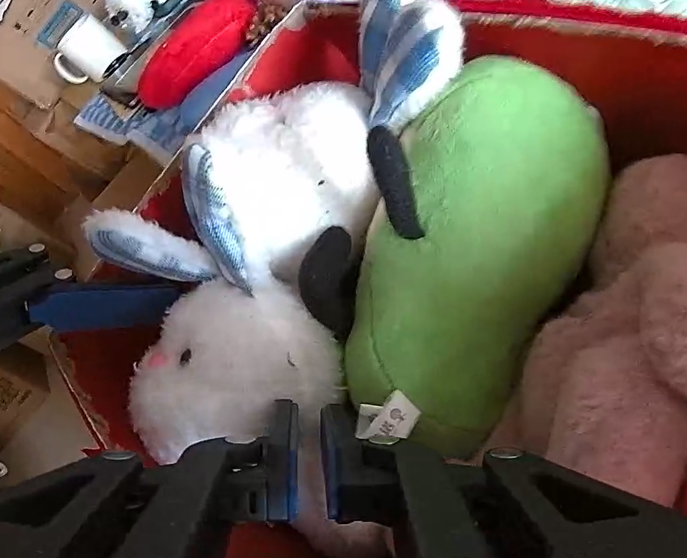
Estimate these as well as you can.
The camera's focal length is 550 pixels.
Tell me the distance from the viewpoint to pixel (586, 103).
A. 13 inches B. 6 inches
B
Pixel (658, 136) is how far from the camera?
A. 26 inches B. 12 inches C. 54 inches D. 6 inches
D
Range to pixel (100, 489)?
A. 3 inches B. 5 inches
A
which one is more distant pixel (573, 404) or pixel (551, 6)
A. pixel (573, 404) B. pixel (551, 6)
B
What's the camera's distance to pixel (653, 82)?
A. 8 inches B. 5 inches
B
